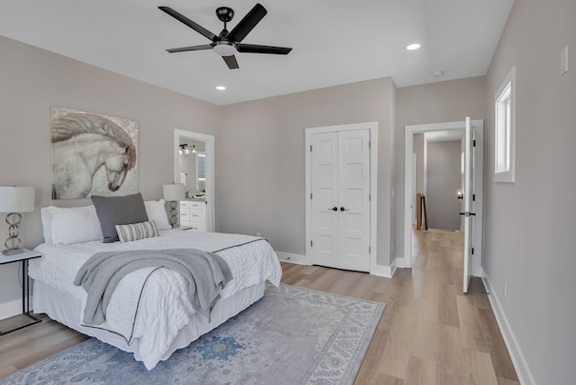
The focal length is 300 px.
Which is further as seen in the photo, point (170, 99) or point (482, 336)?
point (170, 99)

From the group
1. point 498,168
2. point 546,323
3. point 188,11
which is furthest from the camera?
point 498,168

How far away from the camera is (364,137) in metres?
4.26

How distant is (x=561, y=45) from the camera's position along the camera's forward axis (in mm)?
1470

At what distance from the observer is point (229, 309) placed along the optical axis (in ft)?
9.09

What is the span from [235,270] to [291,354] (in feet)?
2.81

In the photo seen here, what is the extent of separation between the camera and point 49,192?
3217 mm

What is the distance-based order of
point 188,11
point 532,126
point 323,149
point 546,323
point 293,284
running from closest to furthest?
point 546,323
point 532,126
point 188,11
point 293,284
point 323,149

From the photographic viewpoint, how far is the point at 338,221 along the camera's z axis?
4481 mm

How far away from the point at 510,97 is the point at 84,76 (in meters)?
4.35

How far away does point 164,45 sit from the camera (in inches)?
122

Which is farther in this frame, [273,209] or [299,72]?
[273,209]

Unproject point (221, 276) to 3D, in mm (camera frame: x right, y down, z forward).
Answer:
(-534, 675, 2419)

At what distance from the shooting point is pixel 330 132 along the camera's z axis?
449cm

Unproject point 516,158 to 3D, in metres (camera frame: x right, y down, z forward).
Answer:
(1.70, -0.25, 2.28)

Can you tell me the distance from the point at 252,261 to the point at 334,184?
201cm

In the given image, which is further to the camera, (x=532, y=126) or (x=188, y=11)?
(x=188, y=11)

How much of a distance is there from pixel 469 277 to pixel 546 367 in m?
2.46

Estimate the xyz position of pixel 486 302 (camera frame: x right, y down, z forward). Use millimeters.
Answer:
(2120, 1179, 3278)

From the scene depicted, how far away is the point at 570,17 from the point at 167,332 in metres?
2.73

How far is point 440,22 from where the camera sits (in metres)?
2.71

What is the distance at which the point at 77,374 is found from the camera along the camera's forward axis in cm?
203

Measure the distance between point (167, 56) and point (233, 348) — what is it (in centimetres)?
305
